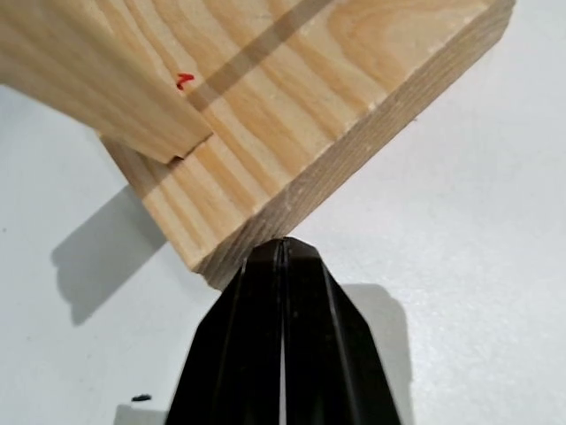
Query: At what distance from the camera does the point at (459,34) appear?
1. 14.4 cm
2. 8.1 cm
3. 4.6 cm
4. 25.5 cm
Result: 2
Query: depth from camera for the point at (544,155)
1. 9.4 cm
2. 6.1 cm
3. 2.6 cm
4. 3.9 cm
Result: 1
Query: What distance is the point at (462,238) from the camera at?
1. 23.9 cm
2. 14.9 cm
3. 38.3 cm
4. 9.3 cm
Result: 4
